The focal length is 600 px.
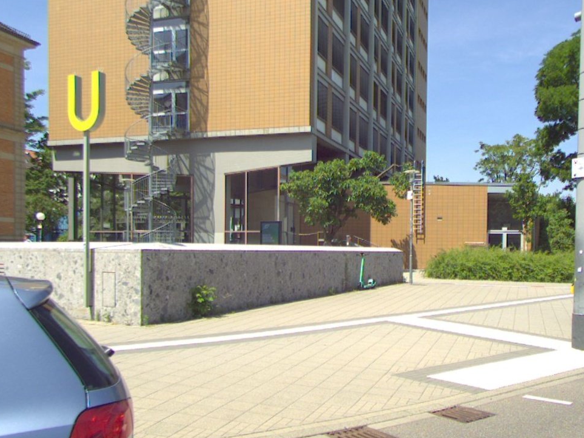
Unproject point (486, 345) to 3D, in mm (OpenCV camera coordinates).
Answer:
(3145, 1957, 9434)

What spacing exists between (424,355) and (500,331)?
2751 mm

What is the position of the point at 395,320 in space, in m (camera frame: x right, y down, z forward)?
(2.06, 1.93, 11.69)

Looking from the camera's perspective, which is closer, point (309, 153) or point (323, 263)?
point (323, 263)

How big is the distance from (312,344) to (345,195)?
23411mm

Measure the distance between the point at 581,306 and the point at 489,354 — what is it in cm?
196

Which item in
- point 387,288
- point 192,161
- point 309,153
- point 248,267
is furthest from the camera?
point 192,161

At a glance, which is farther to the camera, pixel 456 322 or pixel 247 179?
pixel 247 179

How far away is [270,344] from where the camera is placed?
361 inches

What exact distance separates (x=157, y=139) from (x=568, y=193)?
39.5 meters

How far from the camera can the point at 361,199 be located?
30.8m

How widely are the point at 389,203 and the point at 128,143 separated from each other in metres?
17.1

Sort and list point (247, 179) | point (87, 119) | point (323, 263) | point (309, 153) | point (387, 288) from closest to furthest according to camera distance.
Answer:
point (87, 119)
point (323, 263)
point (387, 288)
point (309, 153)
point (247, 179)

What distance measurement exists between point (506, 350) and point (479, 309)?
5.01 metres

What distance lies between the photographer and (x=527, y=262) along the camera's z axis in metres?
26.7

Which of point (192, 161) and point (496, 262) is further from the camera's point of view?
point (192, 161)

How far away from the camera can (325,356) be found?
27.5ft

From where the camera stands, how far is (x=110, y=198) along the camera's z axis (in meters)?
57.0

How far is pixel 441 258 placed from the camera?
2924cm

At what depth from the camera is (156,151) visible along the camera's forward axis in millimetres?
37338

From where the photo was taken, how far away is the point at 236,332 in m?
10.1

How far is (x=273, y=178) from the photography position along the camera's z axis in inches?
1653

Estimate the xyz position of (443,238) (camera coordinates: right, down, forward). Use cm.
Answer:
(898, 110, 3515)
